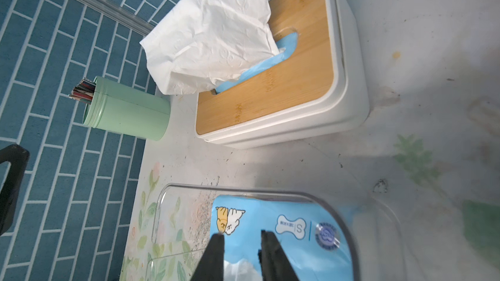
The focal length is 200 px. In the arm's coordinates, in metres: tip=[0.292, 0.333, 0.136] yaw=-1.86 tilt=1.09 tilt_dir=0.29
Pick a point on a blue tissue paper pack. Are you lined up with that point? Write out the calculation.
Blue tissue paper pack: at (306, 228)
Where the gripper would land, going straight down: (298, 232)
Error right in the picture ≈ 0.005 m
Error up in the picture ≈ 0.003 m
Picture right, in the arm's axes = (cos(yaw), sin(yaw)) = (cos(-1.86), sin(-1.86)) = (-0.285, -0.958)
Picture up, in the arm's axes = (-sin(yaw), cos(yaw)) = (0.958, -0.285)
Move = error right × picture right + error up × picture up = 0.005 × (-0.285, -0.958) + 0.003 × (0.958, -0.285) = (0.001, -0.006) m
Goal = tip + move = (0.292, 0.333) + (0.001, -0.006) = (0.293, 0.327) m
Length of the move = √(0.001² + (-0.006)²) = 0.006 m
Lined up (within 0.02 m)? 0.006 < 0.02, so yes
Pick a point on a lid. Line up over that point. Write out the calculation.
Lid: at (300, 80)
Where the gripper would land, going straight down: (298, 232)
Error right in the picture ≈ 0.015 m
Error up in the picture ≈ 0.100 m
Picture right, in the arm's axes = (cos(yaw), sin(yaw)) = (cos(-1.86), sin(-1.86)) = (-0.285, -0.958)
Picture up, in the arm's axes = (-sin(yaw), cos(yaw)) = (0.958, -0.285)
Move = error right × picture right + error up × picture up = 0.015 × (-0.285, -0.958) + 0.100 × (0.958, -0.285) = (0.092, -0.043) m
Goal = tip + move = (0.292, 0.333) + (0.092, -0.043) = (0.384, 0.290) m
Length of the move = √(0.092² + (-0.043)²) = 0.102 m
Lined up already (within 0.02 m)? 0.102 ≥ 0.02, so no
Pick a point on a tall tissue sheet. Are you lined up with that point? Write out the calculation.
Tall tissue sheet: at (212, 38)
Where the gripper would land, going straight down: (298, 232)
Error right in the picture ≈ -0.034 m
Error up in the picture ≈ 0.140 m
Picture right, in the arm's axes = (cos(yaw), sin(yaw)) = (cos(-1.86), sin(-1.86)) = (-0.285, -0.958)
Picture up, in the arm's axes = (-sin(yaw), cos(yaw)) = (0.958, -0.285)
Move = error right × picture right + error up × picture up = -0.034 × (-0.285, -0.958) + 0.140 × (0.958, -0.285) = (0.144, -0.007) m
Goal = tip + move = (0.292, 0.333) + (0.144, -0.007) = (0.436, 0.326) m
Length of the move = √(0.144² + (-0.007)²) = 0.144 m
Lined up (within 0.02 m)? 0.144 ≥ 0.02, so no
